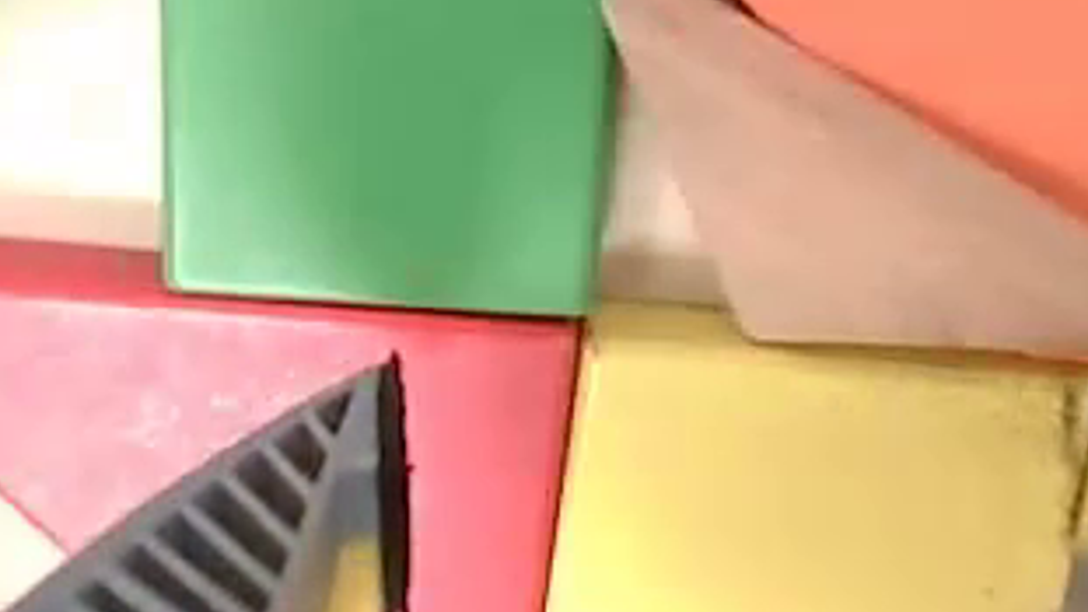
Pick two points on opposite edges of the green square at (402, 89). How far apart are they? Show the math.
True size ≈ 3.4 cm
Edges: (166, 73), (606, 103)
Size in pixels = √((606 - 166)² + (103 - 73)²) = 441 px
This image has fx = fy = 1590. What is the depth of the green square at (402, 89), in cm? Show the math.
Depth = focal length × true size / size in pixels = 1590 × 3.4 / 441 = 12.3 cm
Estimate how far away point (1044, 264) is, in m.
0.129
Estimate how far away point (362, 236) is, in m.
0.127
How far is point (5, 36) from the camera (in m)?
0.122
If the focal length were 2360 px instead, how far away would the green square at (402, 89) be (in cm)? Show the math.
Depth = focal length × true size / size in pixels = 2360 × 3.4 / 441 = 18.2 cm
